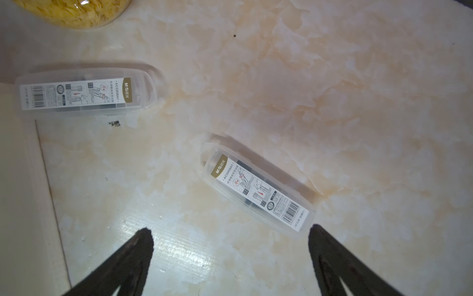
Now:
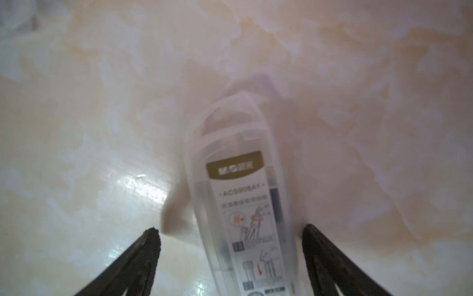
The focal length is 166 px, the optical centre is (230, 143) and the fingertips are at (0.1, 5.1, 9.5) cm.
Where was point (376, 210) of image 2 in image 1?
[300, 180]
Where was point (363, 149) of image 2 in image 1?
[288, 152]
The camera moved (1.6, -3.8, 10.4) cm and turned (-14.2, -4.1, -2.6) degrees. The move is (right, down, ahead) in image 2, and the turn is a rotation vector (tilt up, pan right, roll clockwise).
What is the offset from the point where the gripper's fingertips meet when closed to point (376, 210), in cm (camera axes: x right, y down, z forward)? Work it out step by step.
In image 1: (300, 180)
Lens distortion: small
With the camera's turn undone = (300, 180) rotated by (14.2, 4.1, 2.6) degrees = (312, 142)
Shift in y = 142 - 210 = -68 px
Pixels from centre = 142 - 143 = -1 px
Depth = (focal length * move down - pixels from centre * move ahead) / shift = (166 * (-3.8) - (-1) * 10.4) / (-68) = (-630.8 - (-10.4)) / (-68) = -620.4 / (-68) = 9.1 cm
Right of the camera ≈ 8.0 cm
Down from the camera ≈ 3.4 cm
Offset = (right, down, depth) - fingertips = (8.0, 3.4, 9.1) - (0.1, 5.1, 9.5) = (7.9, -1.7, -0.4) cm
Between the fingers? no
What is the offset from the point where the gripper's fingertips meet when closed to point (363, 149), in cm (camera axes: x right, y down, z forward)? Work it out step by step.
In image 1: (288, 152)
Lens distortion: small
With the camera's turn undone = (288, 152) rotated by (14.2, 4.1, 2.6) degrees = (303, 113)
Shift in x = 303 - 363 = -60 px
Pixels from centre = 303 - 230 = 73 px
Depth = (focal length * move right - pixels from centre * move ahead) / shift = (166 * 1.6 - 73 * 10.4) / (-60) = (265.6 - 759.2) / (-60) = -493.6 / (-60) = 8.2 cm
Right of the camera = (x - centre x) * depth / focal length = (363 - 230) * 8.2 / 166 = 6.6 cm
Down from the camera = (y - centre y) * depth / focal length = (149 - 143) * 8.2 / 166 = 0.3 cm
Offset = (right, down, depth) - fingertips = (6.6, 0.3, 8.2) - (0.1, 5.1, 9.5) = (6.5, -4.8, -1.3) cm
Between the fingers? no
